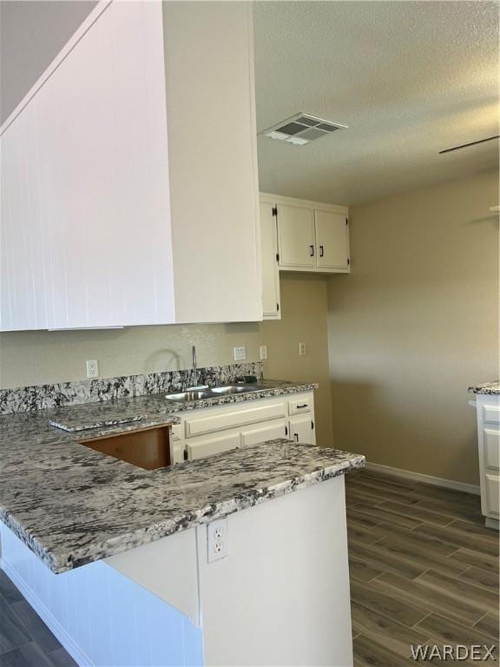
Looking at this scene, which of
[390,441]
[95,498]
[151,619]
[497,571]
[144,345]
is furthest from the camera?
[390,441]

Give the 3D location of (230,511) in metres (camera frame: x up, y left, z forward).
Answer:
(-0.41, 0.04, 1.09)

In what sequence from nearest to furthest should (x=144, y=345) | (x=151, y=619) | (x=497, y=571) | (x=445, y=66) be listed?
(x=151, y=619), (x=445, y=66), (x=497, y=571), (x=144, y=345)

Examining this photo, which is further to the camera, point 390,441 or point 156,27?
point 390,441

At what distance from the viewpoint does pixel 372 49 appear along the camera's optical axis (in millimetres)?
1926

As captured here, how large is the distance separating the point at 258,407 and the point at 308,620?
1933mm

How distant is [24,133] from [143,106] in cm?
121

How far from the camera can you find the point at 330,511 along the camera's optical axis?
140 cm

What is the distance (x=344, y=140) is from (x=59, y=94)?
1.70 meters

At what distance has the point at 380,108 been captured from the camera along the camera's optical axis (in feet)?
8.11

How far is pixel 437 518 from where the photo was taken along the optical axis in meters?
3.35

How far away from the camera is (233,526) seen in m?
1.19

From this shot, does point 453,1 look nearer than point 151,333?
Yes

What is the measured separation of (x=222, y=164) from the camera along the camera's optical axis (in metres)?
1.30

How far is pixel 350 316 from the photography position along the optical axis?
4730mm

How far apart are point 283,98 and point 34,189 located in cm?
123

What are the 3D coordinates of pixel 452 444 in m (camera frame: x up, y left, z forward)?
(-0.91, -1.67, 3.95)

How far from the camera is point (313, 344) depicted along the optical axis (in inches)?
188

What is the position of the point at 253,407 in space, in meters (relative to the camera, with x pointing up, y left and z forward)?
(-0.50, -0.02, 3.23)

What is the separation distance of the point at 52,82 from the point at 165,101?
92 cm

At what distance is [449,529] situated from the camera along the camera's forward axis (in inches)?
125

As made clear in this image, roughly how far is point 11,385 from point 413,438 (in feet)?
10.6

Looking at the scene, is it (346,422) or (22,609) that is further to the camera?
(346,422)
